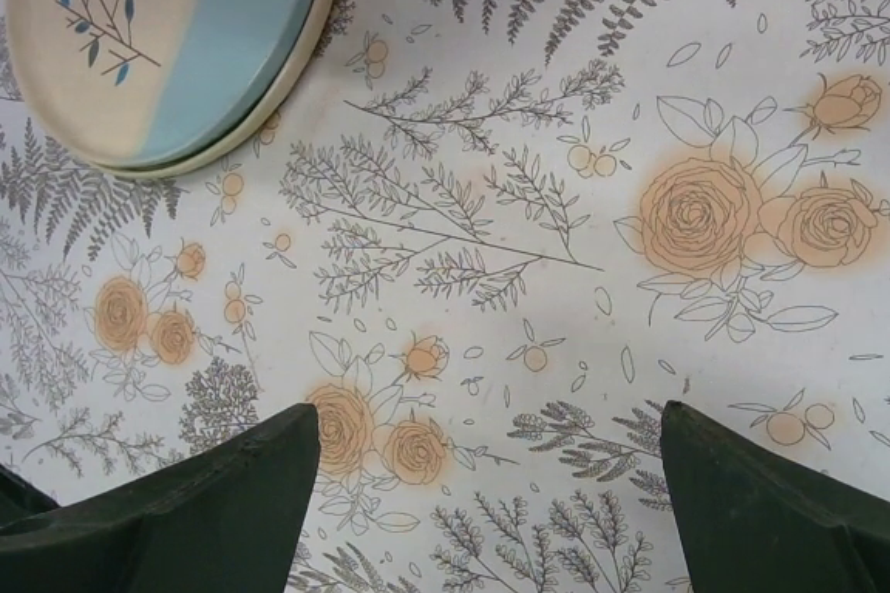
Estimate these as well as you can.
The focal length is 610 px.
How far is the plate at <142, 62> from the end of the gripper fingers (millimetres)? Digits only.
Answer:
266
